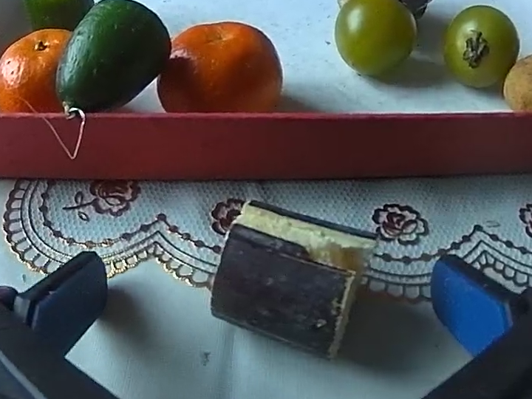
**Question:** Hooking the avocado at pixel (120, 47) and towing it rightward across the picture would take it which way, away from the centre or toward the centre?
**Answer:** Toward the centre.

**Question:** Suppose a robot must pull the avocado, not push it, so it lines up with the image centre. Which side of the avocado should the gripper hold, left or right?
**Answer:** Right.

